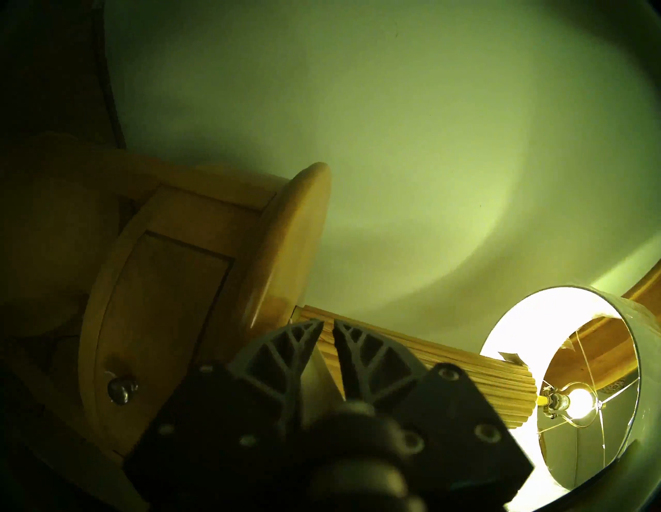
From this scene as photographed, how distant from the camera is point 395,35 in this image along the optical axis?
1.134 feet

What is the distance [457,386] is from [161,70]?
0.71 m

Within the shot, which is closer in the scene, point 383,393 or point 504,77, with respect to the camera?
point 383,393

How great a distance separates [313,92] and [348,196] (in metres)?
0.23

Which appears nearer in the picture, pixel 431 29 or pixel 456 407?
pixel 456 407

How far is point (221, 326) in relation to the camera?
0.15 m

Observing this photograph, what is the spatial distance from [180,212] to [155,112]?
550 millimetres

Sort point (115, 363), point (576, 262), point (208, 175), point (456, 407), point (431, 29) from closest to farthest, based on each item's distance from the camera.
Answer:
1. point (456, 407)
2. point (115, 363)
3. point (208, 175)
4. point (431, 29)
5. point (576, 262)

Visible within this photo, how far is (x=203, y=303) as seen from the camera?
0.530 ft

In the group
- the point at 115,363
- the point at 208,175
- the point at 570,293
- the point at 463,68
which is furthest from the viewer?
the point at 570,293

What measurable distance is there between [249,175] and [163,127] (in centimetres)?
51.4

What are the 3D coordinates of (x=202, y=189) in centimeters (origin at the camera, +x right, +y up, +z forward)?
(-10.9, 5.7, 20.9)

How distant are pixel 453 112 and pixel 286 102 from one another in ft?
1.02

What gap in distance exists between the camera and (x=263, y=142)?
53.8cm

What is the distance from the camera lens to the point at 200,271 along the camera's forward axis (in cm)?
16.8

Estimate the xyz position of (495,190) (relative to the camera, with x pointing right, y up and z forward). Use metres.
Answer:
(0.348, 0.133, 0.490)

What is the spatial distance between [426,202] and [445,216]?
0.06 m

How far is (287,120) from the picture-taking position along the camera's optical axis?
49.1 cm

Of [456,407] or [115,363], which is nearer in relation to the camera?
[456,407]

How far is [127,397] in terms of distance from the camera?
137mm

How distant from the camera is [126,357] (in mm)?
147

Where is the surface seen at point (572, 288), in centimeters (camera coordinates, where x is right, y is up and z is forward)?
(45.1, -6.2, 39.1)

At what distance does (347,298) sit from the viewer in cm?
91.3
